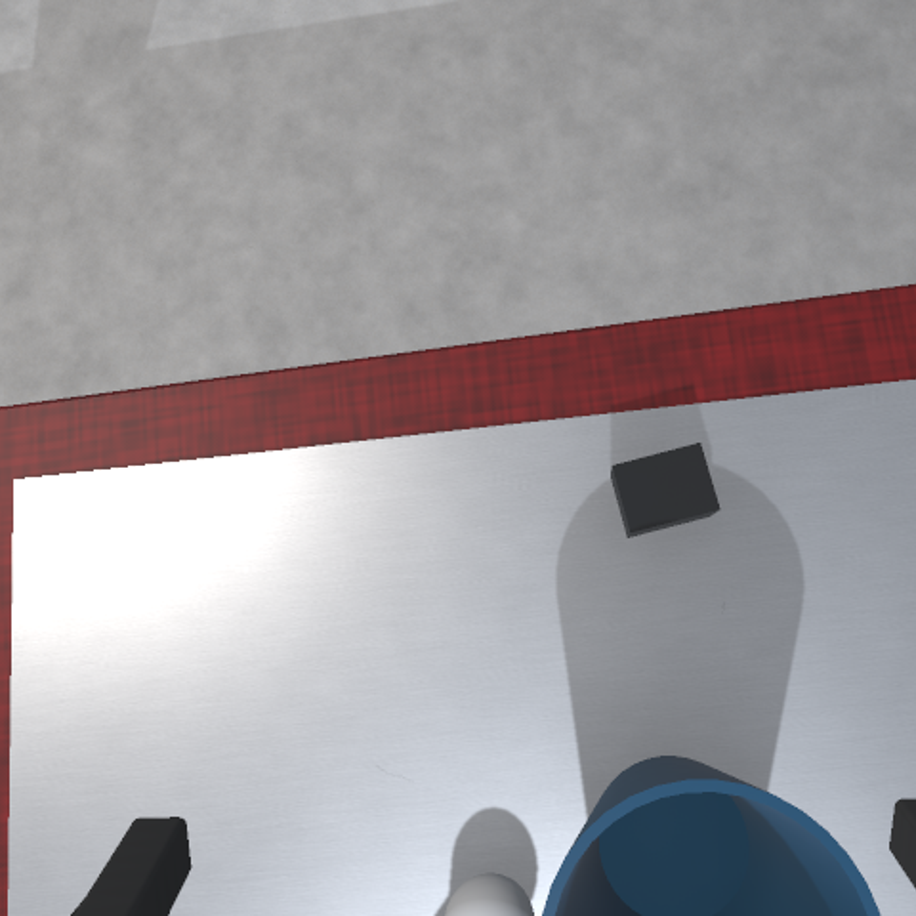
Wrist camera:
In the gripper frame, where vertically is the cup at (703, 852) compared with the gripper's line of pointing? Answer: down: 0.143 metres
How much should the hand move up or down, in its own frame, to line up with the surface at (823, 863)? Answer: down: 0.093 metres
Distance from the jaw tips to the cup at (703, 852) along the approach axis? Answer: 0.164 metres
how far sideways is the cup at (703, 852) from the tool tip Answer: right: 0.067 metres
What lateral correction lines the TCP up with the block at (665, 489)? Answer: right: 0.054 metres
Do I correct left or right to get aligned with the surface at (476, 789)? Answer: left
